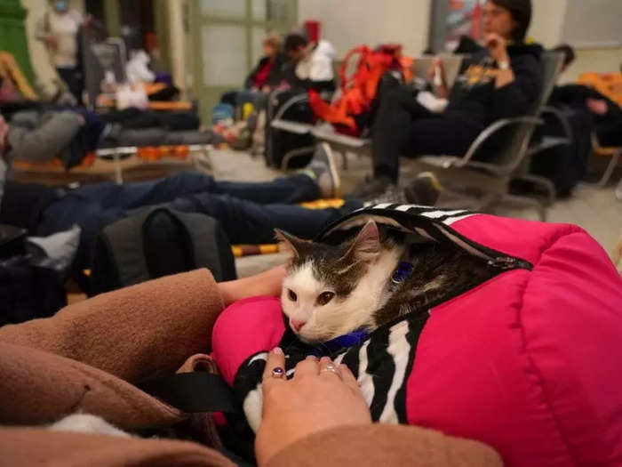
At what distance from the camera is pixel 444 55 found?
3379 mm

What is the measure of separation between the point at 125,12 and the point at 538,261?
28.2 ft

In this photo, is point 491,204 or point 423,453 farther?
point 491,204

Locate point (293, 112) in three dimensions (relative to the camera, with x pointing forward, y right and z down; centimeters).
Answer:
(383, -14, -98)

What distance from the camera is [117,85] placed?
17.3 feet

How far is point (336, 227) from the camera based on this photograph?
93 cm

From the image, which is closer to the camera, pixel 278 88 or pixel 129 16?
pixel 278 88

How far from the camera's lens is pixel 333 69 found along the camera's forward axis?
180 inches

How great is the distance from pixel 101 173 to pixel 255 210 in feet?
8.19

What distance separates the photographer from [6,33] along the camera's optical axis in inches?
239

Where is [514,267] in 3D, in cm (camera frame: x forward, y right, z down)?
(60, 26, 4)

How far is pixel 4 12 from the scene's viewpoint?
6020 mm

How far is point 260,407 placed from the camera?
25.1 inches

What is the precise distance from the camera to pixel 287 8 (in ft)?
21.1

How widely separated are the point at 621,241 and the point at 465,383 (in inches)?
27.9

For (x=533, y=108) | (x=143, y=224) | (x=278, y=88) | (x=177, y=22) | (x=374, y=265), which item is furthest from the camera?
(x=177, y=22)

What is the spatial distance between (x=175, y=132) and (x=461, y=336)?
3362 millimetres

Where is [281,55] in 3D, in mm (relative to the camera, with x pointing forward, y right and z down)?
(4996, -315, -1880)

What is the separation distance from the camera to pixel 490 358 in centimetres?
50

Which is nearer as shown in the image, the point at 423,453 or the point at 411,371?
the point at 423,453

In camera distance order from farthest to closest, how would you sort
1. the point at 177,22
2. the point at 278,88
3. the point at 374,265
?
the point at 177,22
the point at 278,88
the point at 374,265

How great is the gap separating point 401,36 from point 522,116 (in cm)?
301

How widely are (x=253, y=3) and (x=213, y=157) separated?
3.00 metres
